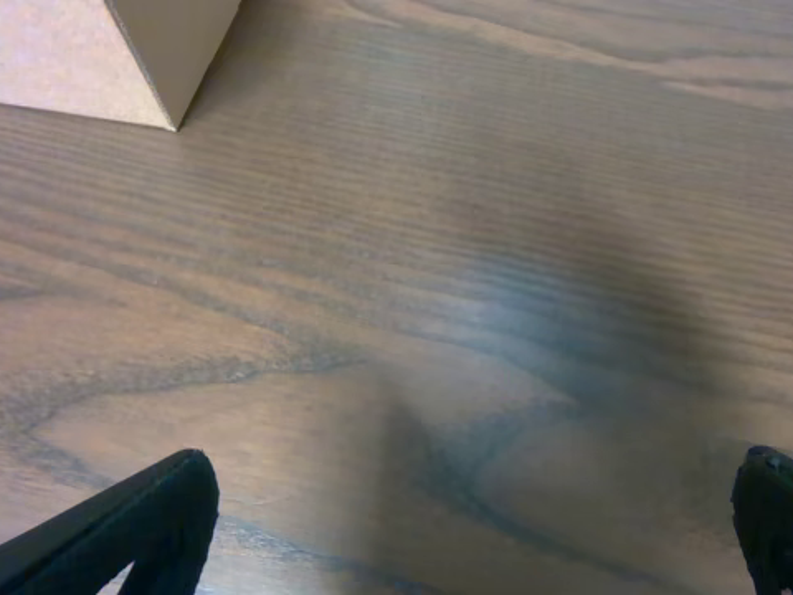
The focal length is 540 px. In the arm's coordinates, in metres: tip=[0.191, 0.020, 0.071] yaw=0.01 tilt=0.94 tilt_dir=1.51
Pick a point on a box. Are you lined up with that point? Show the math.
Box: pixel (101, 58)
Spot straight below the gripper: (442, 536)
Offset right in the image ≈ -0.135 m
Offset up in the image ≈ 0.158 m
Image right, in the arm's axes = (cos(yaw), sin(yaw)) = (cos(0.01), sin(0.01)) = (1.000, 0.010)
Image up, in the arm's axes = (-sin(yaw), cos(yaw)) = (-0.010, 1.000)
Move = offset right * image right + offset up * image up = -0.135 * (1.000, 0.010) + 0.158 * (-0.010, 1.000) = (-0.137, 0.157) m
Goal = tip + move = (0.191, 0.020) + (-0.137, 0.157) = (0.054, 0.177) m
Length of the move = sqrt((-0.137)^2 + 0.157^2) = 0.208 m
Lined up (within 0.02 m)? 0.208 >= 0.02, so no
